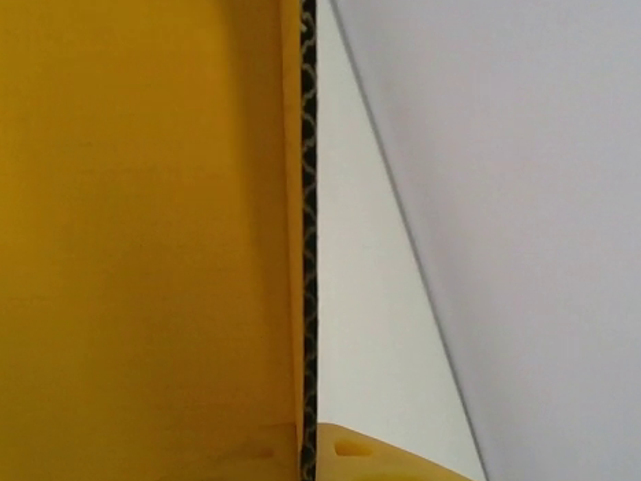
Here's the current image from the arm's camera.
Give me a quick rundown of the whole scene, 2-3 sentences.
The camera is very close to an upright corrugated edge with a dark, wavy core. A deep yellow-orange surface fills the left side, and a white area and a pale grey surface lie to the right. Part of a yellow piece, probably the gripper, shows at the bottom.
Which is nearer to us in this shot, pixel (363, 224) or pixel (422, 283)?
pixel (363, 224)
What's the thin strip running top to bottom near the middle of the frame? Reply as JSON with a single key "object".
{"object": "edge of a corrugated cardboard panel"}
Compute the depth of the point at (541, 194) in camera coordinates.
approx. 18.6 in
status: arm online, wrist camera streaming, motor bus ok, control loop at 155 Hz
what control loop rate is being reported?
155 Hz
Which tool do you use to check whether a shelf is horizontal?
a spirit level
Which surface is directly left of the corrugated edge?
the yellow-orange one
